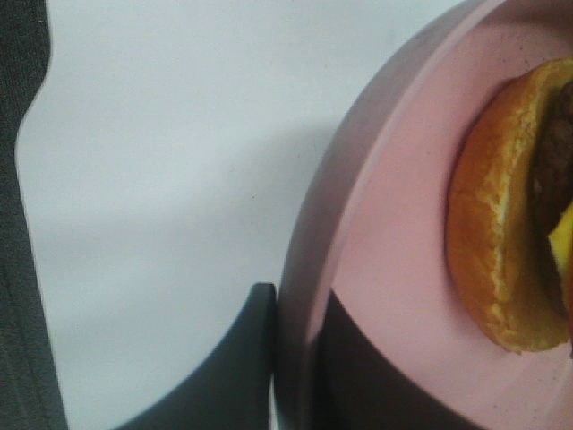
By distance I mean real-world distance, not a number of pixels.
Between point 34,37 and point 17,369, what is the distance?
174mm

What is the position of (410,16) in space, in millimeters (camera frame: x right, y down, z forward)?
(94, -138, 342)

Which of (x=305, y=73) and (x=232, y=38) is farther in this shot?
(x=305, y=73)

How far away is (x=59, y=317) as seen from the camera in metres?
0.253

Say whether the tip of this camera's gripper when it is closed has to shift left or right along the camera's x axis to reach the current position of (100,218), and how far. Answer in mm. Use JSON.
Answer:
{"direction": "left", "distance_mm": 105}

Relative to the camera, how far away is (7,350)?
0.239m

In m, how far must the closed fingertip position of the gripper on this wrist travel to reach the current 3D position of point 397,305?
0.037

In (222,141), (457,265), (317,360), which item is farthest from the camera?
(222,141)

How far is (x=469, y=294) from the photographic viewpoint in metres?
0.141

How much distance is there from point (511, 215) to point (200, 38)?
205 millimetres

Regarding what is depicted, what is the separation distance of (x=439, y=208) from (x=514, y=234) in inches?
0.90

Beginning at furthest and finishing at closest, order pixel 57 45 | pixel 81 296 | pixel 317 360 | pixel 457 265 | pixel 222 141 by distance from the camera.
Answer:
1. pixel 222 141
2. pixel 81 296
3. pixel 57 45
4. pixel 457 265
5. pixel 317 360

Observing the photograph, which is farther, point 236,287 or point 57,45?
point 236,287

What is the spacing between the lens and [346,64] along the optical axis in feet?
1.049

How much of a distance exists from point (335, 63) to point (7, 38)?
0.641ft

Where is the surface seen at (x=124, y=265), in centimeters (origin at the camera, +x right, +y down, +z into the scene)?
(-9.6, 4.0, 26.5)

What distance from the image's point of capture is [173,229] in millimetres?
276

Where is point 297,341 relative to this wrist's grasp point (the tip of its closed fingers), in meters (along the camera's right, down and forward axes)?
(0.002, -0.002, -0.028)

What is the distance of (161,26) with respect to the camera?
25.4cm

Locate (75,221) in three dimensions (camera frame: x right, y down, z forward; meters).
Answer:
(-0.116, 0.013, 0.248)

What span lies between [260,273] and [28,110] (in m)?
0.170

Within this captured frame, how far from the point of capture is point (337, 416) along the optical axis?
6.4cm

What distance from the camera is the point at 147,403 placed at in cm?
28.4

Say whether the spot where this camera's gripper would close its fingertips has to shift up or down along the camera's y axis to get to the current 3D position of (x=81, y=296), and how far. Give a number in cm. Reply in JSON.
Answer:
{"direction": "down", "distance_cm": 2.4}

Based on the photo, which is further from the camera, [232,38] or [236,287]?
[236,287]

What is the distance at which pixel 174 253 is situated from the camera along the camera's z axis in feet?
0.914

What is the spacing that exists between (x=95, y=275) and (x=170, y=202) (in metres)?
0.059
